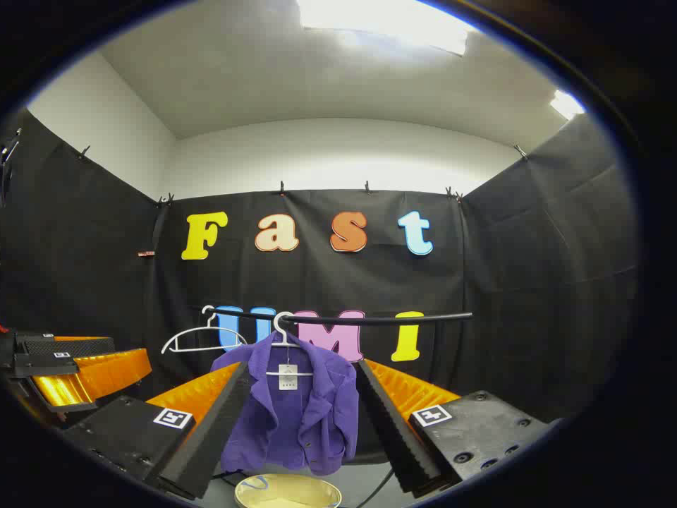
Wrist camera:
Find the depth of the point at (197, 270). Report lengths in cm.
101.4
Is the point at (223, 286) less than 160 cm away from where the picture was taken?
yep
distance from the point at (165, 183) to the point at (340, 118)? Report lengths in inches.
72.4
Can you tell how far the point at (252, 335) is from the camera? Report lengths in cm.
95.0
